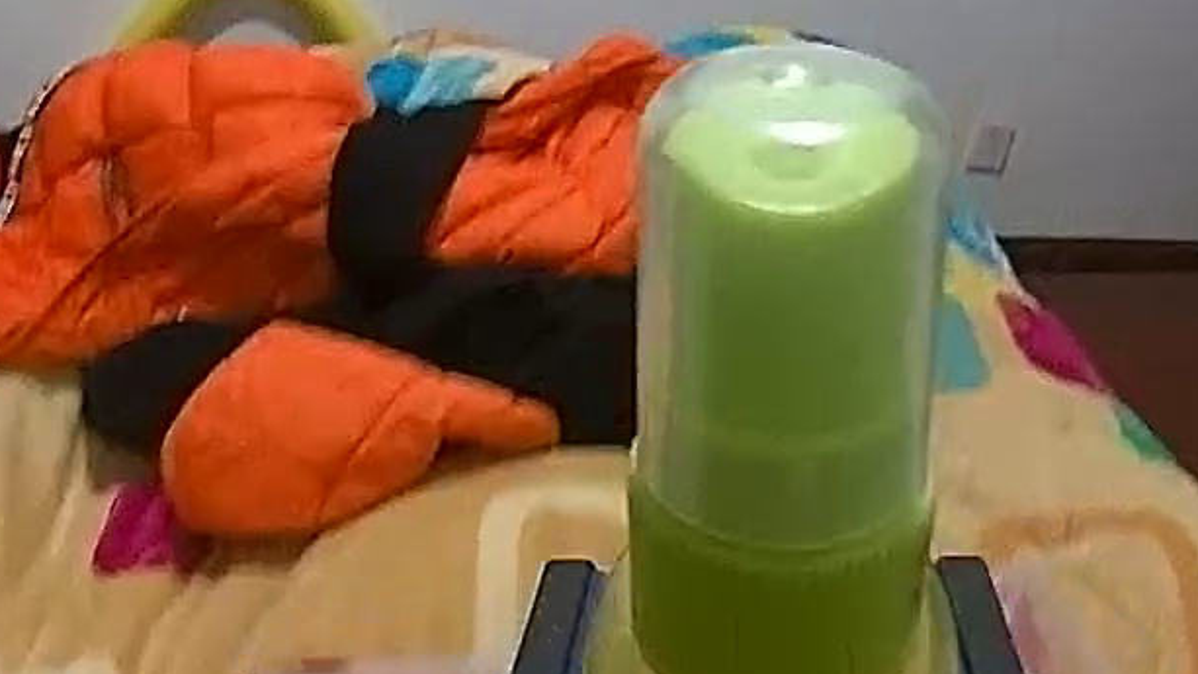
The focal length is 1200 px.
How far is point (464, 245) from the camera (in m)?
0.73
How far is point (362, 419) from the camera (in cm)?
56.1
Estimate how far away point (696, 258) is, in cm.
7.4
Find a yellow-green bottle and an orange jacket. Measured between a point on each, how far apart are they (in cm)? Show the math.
Yellow-green bottle: at (774, 647), depth ≈ 8.4 cm
Orange jacket: at (178, 170), depth ≈ 71.9 cm
Gap across the image ≈ 40.3 cm
Depth gap = 71.9 − 8.4 = 63.5 cm
Distance = √(gap across the image² + depth gap²) = √(40.3² + 63.5²) = 75.2 cm
